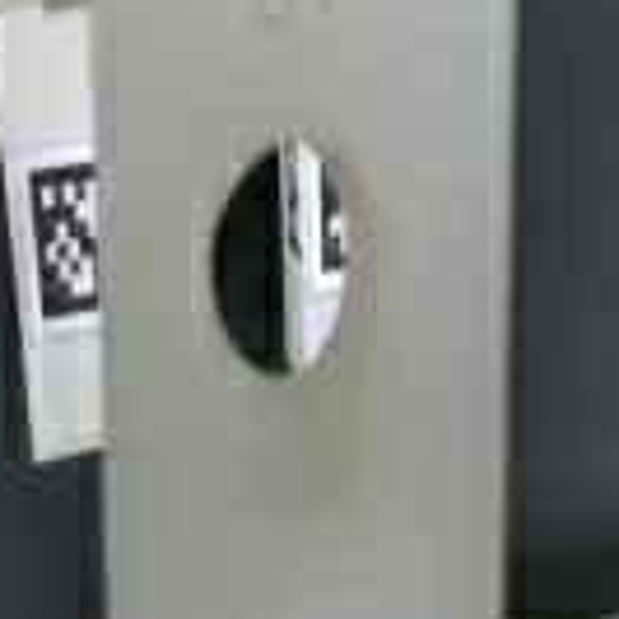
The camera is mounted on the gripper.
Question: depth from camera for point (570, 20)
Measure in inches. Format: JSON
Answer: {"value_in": 8.1}

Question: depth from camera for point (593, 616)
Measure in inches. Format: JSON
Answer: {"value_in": 9.2}

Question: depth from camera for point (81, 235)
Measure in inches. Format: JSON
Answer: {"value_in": 6.8}

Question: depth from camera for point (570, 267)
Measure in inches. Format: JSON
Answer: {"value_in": 8.5}

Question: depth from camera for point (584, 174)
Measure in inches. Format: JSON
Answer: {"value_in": 8.4}

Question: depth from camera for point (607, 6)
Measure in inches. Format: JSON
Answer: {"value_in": 8.2}

